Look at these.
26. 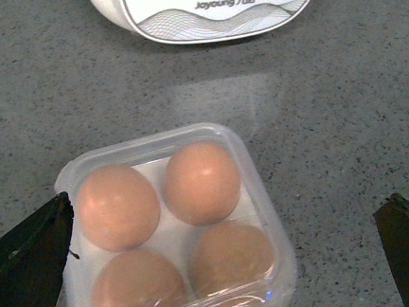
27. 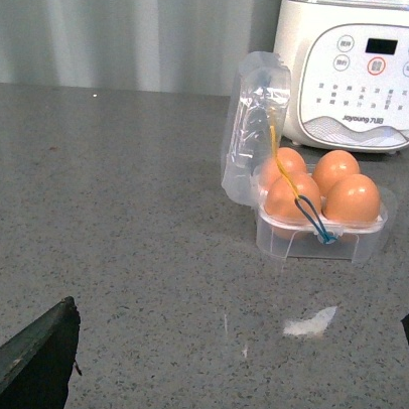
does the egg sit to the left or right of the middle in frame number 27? right
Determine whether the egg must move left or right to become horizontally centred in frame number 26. right
